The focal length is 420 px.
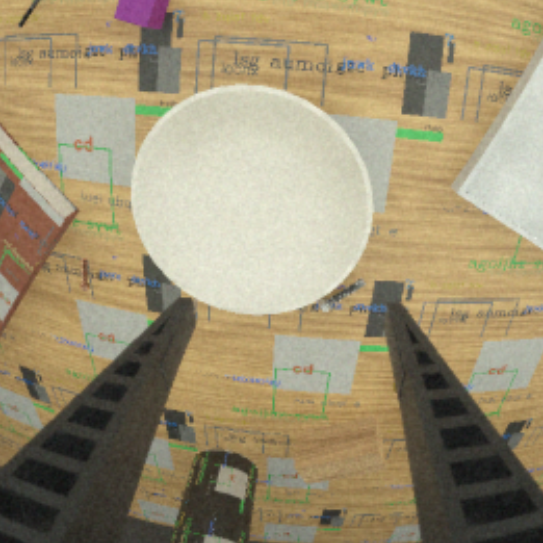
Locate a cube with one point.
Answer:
(142, 5)

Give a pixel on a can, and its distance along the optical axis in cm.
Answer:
[215, 514], 32.8 cm

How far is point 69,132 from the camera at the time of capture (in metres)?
0.253

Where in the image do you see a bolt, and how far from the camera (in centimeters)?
[340,296], 28.2 centimeters

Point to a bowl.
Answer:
[252, 200]

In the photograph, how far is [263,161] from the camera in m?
0.244

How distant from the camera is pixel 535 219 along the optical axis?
0.245m

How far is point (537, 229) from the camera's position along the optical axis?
0.248 m

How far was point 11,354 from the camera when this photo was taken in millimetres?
381

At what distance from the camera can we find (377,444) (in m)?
0.324

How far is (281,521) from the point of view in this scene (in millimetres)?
473
